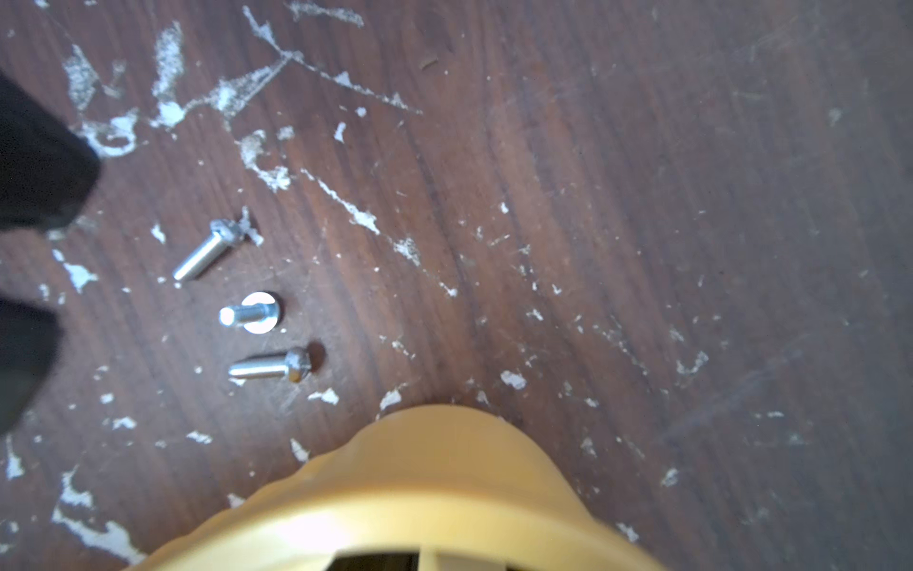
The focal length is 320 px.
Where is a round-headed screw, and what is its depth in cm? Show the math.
Pixel: (258, 314)
Edges: (230, 327), (278, 303)
Size in pixels = √((278 − 230)² + (327 − 303)²) = 54 px
Actual size ≈ 1.6 cm
Depth = focal length × actual size / size in pixels = 320 × 1.6 / 54 = 9.5 cm
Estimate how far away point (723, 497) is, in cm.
9.7
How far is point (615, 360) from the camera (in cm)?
9.9
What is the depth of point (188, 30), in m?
0.104
